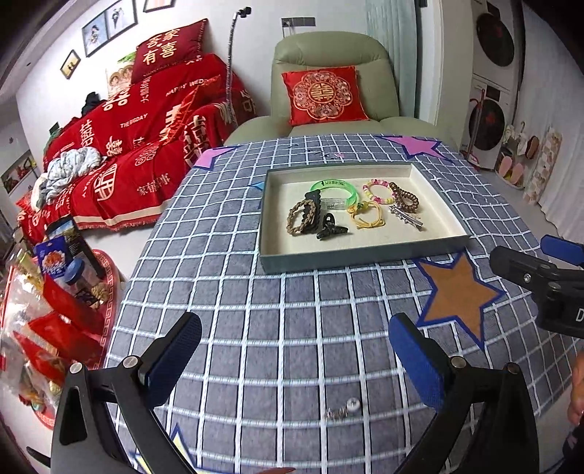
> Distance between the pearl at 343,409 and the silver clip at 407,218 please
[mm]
272 millimetres.
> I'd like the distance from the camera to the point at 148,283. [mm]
281 millimetres.
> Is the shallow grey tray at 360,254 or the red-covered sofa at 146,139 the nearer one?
The shallow grey tray.
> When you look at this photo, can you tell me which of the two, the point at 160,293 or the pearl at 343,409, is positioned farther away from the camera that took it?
The point at 160,293.
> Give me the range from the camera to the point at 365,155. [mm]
480 millimetres.
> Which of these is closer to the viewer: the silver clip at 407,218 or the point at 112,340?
The point at 112,340.
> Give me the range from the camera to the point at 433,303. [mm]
225 millimetres.
